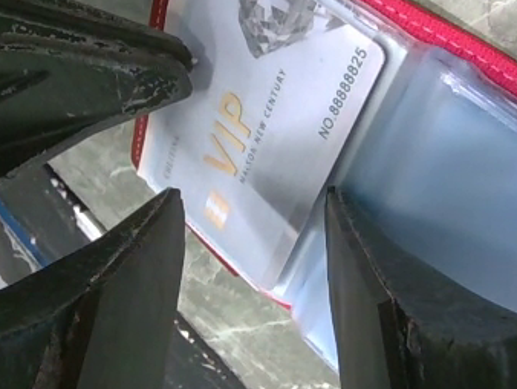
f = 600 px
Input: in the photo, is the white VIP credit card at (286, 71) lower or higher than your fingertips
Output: higher
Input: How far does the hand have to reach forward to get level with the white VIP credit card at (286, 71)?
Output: roughly 2.0 cm
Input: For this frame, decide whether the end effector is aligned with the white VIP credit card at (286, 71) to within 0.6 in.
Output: no
